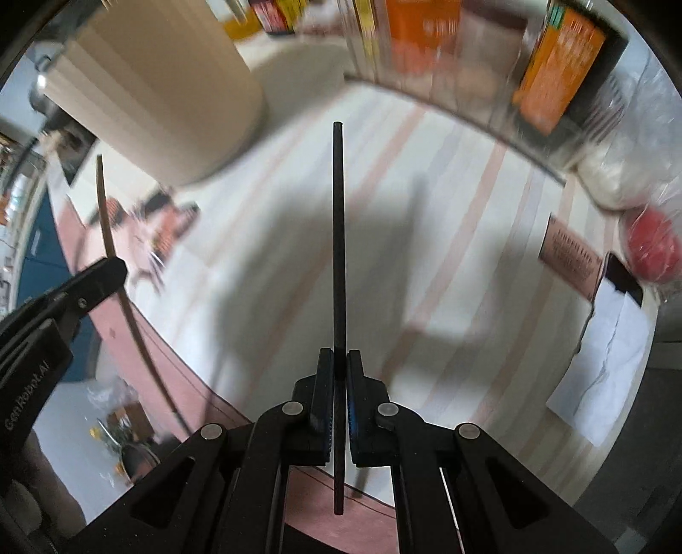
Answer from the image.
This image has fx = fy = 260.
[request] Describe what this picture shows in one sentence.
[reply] A black two-jawed gripper holds a thin dark stick over a table with a striped covering, with a beige ribbed container, a clear organiser of packets and some other items around the edges.
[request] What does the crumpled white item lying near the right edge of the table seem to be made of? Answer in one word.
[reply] Paper
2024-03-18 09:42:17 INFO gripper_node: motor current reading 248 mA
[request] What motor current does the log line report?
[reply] The log line reports a motor current of 248 mA.
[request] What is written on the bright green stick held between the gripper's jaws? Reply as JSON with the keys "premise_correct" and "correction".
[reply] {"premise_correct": false, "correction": "The stick held between the jaws is black, not bright green, and no writing is visible on it."}
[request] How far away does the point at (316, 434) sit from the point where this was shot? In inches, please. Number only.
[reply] 2.7
